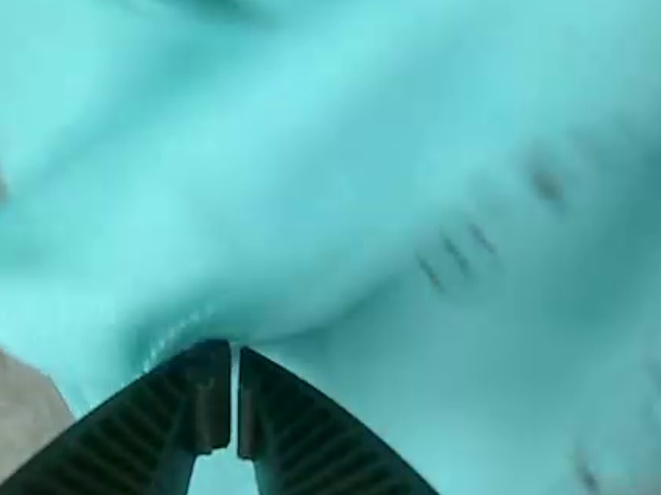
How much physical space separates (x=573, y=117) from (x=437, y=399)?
65 mm

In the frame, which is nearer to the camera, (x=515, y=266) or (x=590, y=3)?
(x=590, y=3)

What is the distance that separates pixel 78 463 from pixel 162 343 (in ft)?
0.140

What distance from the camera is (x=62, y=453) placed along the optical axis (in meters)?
0.095

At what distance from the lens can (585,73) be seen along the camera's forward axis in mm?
122

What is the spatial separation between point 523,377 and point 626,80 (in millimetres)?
65

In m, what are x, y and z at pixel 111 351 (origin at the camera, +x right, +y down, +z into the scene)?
(-0.042, 0.020, 0.133)

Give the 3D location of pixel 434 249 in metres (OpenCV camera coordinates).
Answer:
(0.020, 0.000, 0.138)

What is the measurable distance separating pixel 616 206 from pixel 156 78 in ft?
0.287

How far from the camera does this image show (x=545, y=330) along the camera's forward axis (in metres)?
0.149

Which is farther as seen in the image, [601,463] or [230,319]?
[601,463]

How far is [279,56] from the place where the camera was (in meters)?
0.115

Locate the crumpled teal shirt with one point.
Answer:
(389, 189)

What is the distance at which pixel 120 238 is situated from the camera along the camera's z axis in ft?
0.409

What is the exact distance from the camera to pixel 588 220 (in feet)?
0.448

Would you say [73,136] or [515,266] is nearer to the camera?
[73,136]

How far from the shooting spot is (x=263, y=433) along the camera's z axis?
11.0 centimetres

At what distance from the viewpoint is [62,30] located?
0.375 ft
